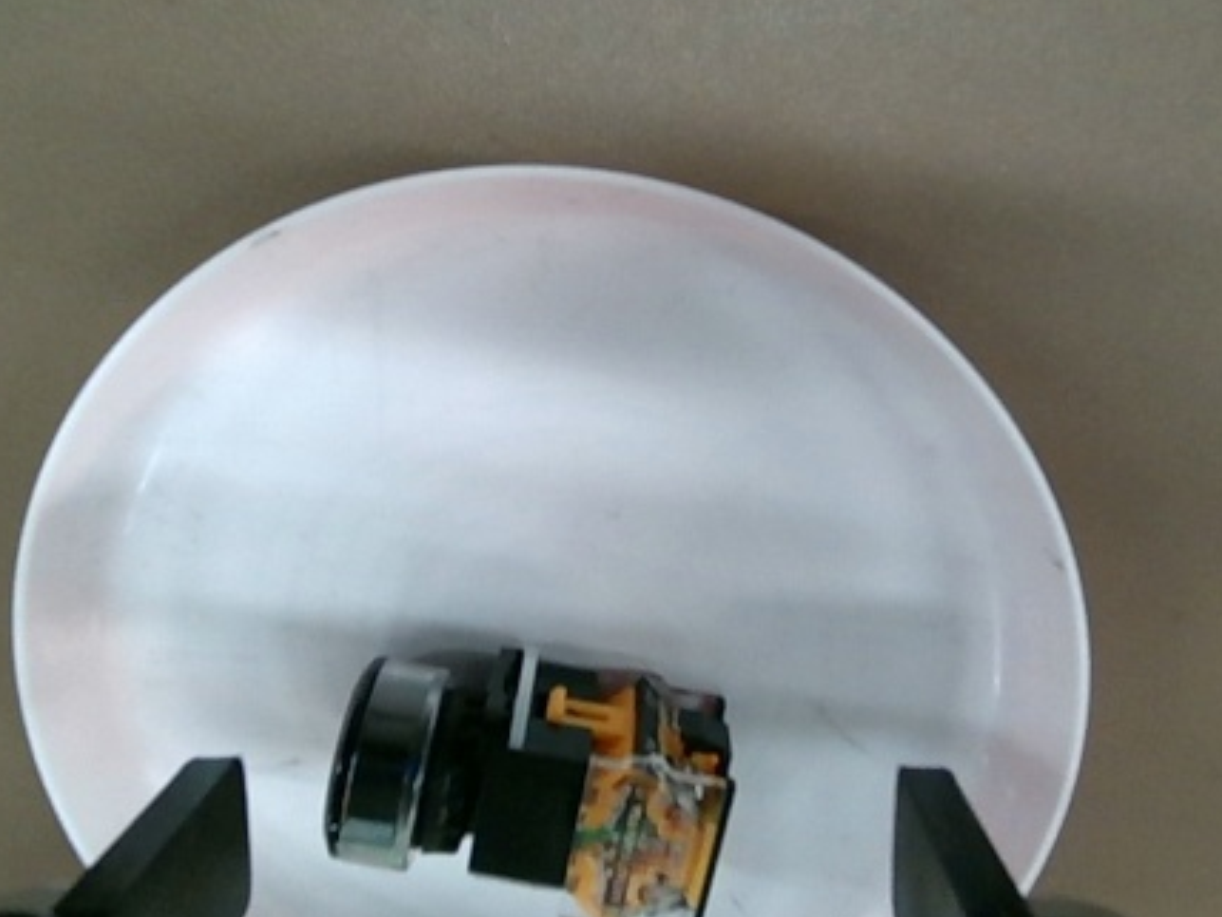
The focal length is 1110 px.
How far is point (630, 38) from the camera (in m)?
0.18
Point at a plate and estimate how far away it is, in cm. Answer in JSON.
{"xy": [593, 414], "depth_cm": 19.3}
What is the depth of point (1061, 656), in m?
0.18
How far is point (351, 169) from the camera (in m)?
0.19
